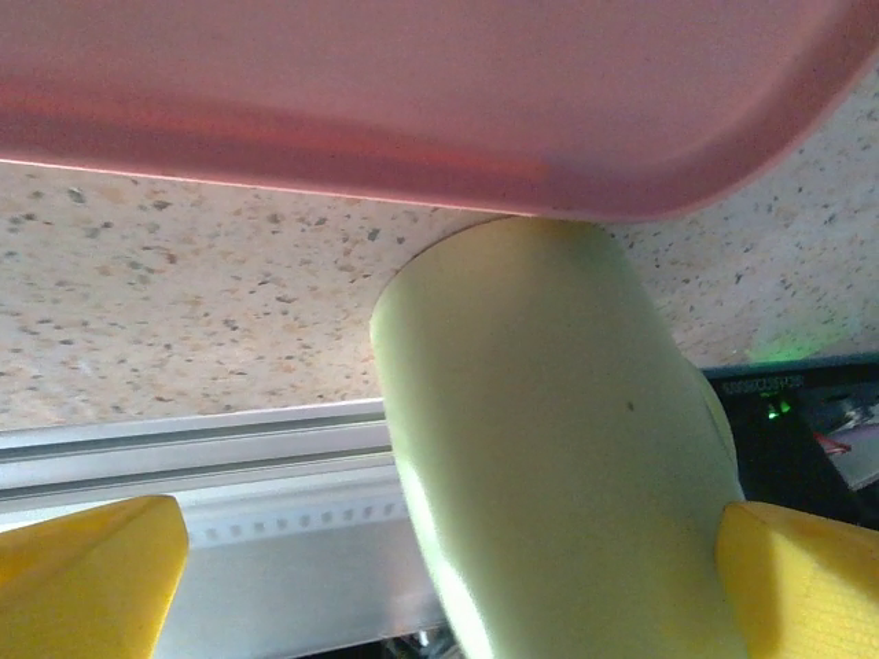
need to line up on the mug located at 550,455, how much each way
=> About 0.019 metres right and 0.006 metres up.
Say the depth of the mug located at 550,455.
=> 0.101 metres or so.
